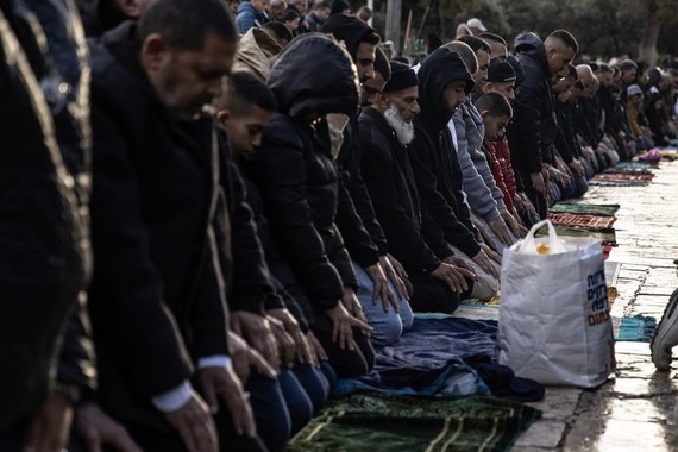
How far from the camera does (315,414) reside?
6619 mm

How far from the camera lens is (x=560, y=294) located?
7131 millimetres

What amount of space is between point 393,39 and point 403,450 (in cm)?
1887

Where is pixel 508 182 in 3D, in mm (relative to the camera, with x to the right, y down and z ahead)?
(1387, -355, 12204)

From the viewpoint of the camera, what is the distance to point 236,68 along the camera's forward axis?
6.74 meters

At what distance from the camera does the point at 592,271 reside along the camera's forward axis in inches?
283

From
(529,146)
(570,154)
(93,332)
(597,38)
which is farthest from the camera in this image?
(597,38)

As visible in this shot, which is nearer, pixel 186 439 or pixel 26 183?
pixel 26 183

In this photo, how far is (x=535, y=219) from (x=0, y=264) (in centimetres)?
1015

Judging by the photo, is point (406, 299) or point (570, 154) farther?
point (570, 154)

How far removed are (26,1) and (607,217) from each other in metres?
12.0

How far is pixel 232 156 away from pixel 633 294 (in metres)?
4.98

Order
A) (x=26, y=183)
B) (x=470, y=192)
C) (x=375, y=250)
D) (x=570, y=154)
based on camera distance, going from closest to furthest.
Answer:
(x=26, y=183)
(x=375, y=250)
(x=470, y=192)
(x=570, y=154)

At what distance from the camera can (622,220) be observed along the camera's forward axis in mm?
14919

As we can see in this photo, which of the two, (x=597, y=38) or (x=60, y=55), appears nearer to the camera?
(x=60, y=55)

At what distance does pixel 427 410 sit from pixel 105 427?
2658 millimetres

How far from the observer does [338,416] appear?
658cm

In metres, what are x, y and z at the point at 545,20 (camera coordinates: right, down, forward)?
(10.04, -9.98, 72.45)

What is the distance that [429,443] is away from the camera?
6222mm

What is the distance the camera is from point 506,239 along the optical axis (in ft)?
35.6

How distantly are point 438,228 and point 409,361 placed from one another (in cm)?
197

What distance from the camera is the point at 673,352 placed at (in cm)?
834

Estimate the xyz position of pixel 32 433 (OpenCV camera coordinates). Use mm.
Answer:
(-672, 455, 3300)
